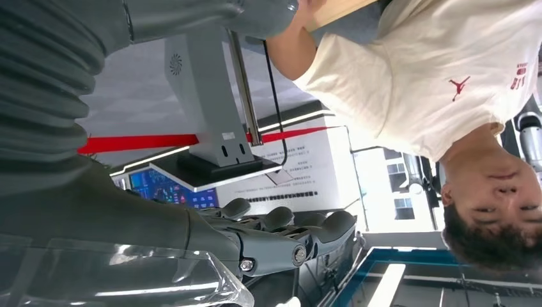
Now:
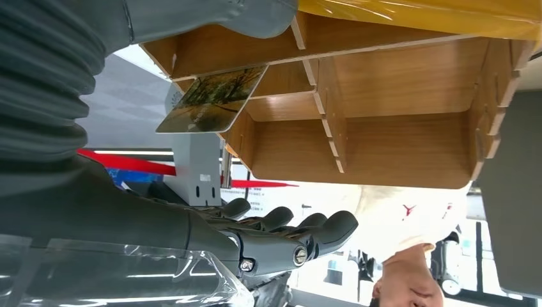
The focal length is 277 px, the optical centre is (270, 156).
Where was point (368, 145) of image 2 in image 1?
out of view
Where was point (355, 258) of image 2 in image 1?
[418, 179]
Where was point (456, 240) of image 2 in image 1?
[537, 125]
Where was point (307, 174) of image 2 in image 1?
out of view
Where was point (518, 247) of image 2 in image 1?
out of view
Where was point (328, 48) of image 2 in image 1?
out of view
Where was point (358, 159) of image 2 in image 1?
out of view
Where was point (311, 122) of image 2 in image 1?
out of view
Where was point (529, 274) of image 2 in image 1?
out of view
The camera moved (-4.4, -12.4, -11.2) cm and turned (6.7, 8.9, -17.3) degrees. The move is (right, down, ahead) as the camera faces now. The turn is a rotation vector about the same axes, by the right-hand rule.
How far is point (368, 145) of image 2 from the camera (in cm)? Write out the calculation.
Match in image 1: out of view, so can't triangulate
Depth: about 24.6 cm
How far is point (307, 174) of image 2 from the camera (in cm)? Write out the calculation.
Match in image 1: out of view, so can't triangulate
Depth: about 26.3 cm
